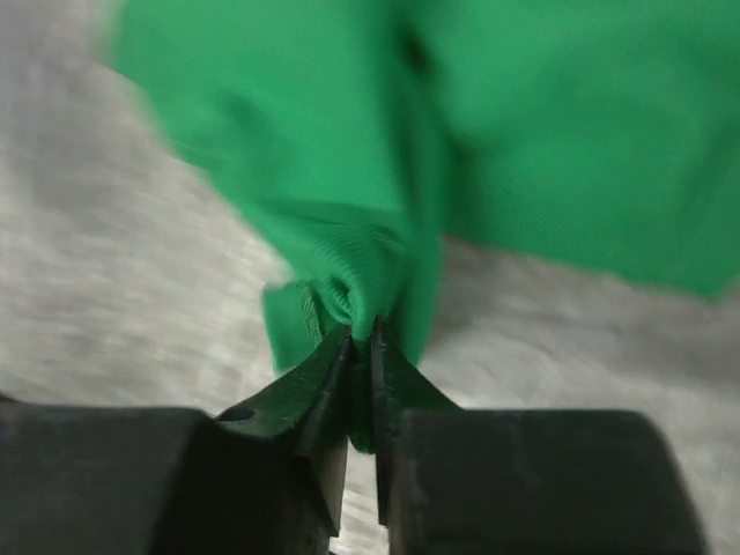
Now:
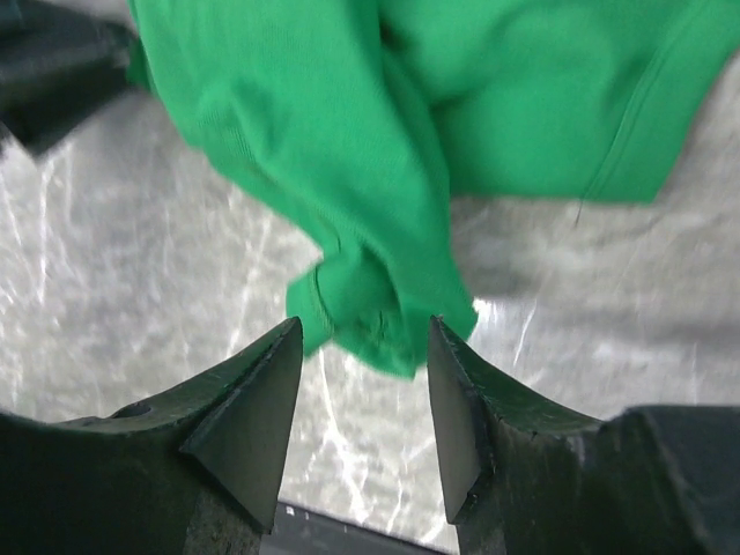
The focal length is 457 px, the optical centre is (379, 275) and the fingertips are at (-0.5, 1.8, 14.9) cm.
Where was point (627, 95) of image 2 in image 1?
[720, 167]
